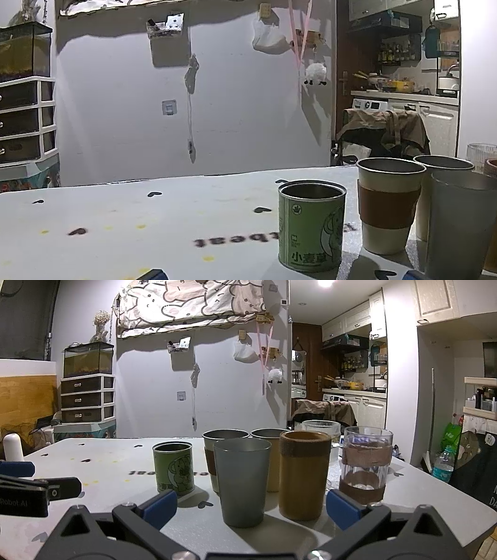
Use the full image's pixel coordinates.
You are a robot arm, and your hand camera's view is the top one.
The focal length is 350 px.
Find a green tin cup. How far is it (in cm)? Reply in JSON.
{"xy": [312, 227], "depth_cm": 34.2}
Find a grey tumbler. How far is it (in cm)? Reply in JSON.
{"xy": [460, 231], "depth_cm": 27.9}
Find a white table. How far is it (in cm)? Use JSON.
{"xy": [98, 252], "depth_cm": 38.1}
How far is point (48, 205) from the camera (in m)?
0.545
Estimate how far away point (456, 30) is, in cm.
206.5
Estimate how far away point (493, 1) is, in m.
1.492
